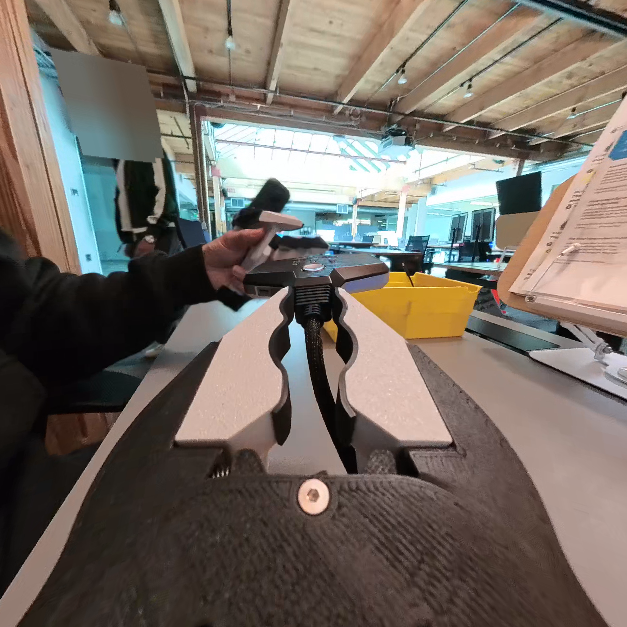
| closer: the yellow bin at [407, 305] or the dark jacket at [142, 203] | yellow bin |
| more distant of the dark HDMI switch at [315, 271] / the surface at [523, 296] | surface at [523, 296] |
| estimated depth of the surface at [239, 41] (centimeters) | 355.4 |
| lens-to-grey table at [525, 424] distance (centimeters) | 27.2 |
